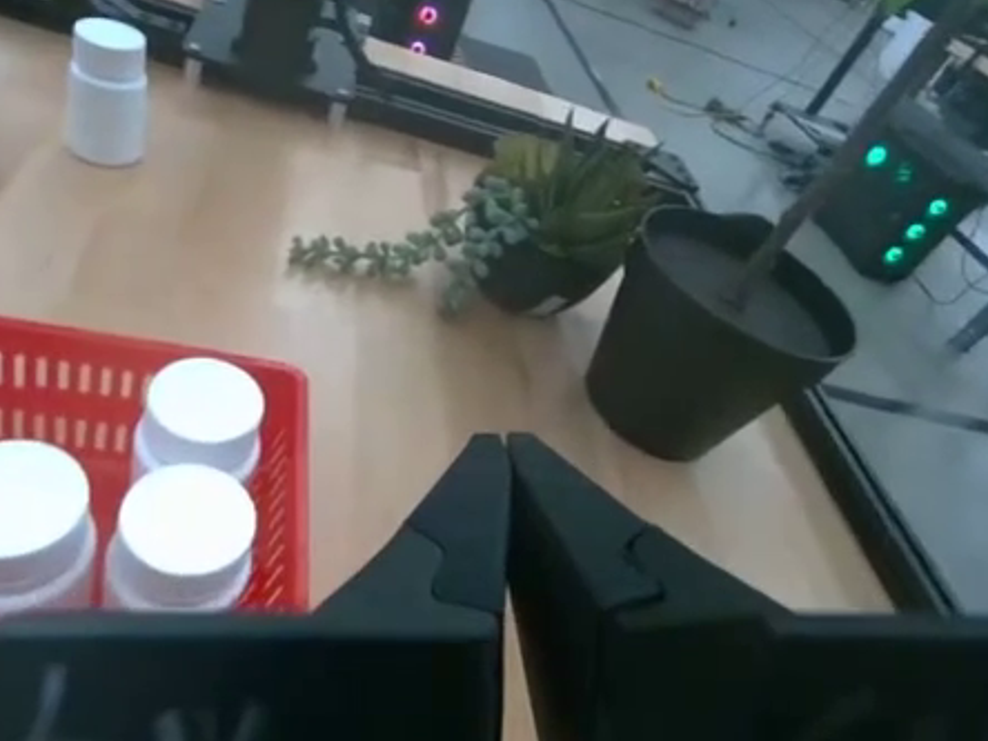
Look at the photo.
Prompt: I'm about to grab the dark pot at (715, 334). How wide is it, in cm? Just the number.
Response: 13.6

